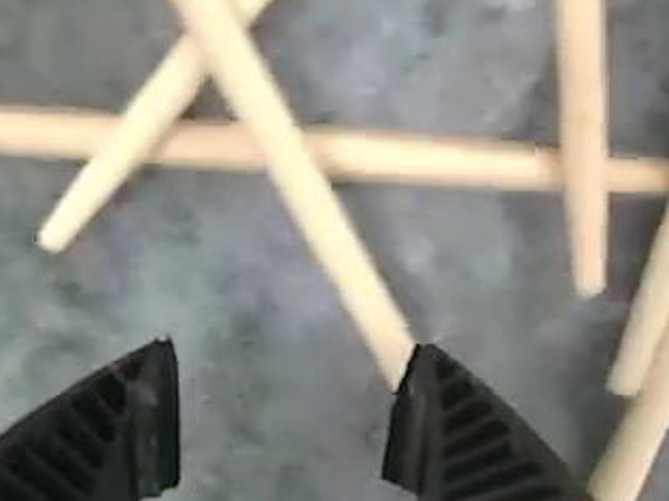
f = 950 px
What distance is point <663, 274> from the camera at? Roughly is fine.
140 millimetres

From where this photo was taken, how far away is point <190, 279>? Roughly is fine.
134 millimetres

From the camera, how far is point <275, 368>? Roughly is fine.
142 millimetres

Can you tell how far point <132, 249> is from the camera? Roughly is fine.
131 millimetres

